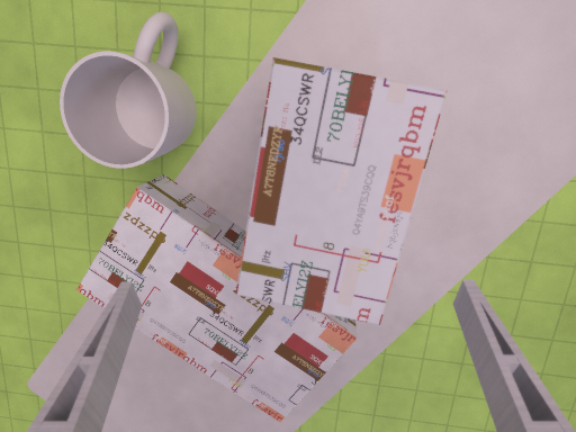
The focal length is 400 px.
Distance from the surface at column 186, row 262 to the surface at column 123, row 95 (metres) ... 0.137
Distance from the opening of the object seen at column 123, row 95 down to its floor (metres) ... 0.060
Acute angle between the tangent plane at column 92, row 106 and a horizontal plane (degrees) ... 87
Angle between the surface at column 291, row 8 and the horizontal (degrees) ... 1
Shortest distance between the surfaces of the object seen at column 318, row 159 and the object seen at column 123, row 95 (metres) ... 0.073
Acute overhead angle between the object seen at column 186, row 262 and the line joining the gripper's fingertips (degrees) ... 36
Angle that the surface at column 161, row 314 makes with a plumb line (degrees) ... 90
